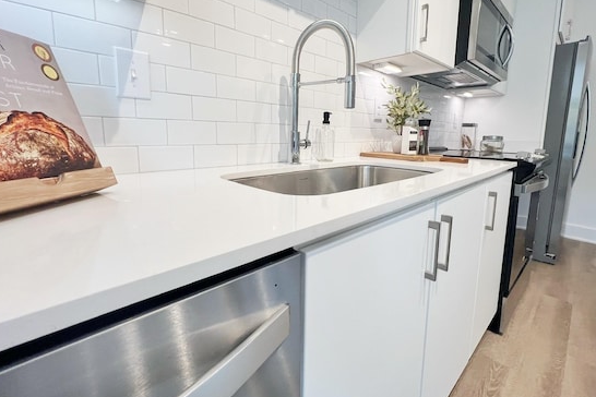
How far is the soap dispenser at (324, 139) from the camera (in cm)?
129.9
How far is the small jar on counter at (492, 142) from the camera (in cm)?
199.5
